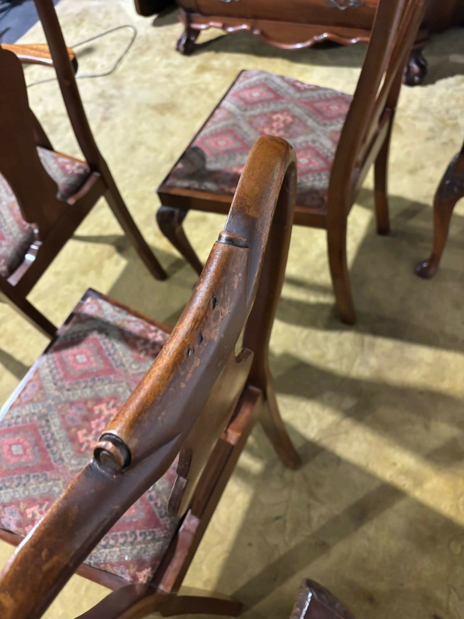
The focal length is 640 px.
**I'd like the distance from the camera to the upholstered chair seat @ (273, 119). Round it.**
Roughly 172 centimeters.

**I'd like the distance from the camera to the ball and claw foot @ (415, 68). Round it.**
Roughly 248 centimeters.

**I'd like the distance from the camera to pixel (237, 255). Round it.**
Roughly 90 centimeters.

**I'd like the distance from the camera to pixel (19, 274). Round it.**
Roughly 157 centimeters.

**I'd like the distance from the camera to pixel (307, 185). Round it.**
Roughly 160 centimeters.

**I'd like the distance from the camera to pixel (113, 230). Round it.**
Roughly 224 centimeters.

